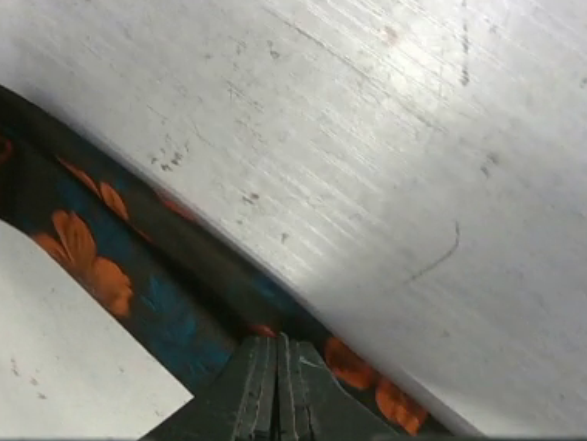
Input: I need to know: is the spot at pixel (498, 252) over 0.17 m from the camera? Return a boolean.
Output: false
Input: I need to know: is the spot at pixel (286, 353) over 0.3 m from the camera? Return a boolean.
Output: false
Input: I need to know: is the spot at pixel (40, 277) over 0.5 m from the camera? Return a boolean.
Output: false
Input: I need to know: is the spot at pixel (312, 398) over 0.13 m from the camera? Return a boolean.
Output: false
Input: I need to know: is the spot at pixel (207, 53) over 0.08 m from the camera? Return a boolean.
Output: true
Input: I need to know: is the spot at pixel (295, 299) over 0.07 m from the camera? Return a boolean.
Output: true
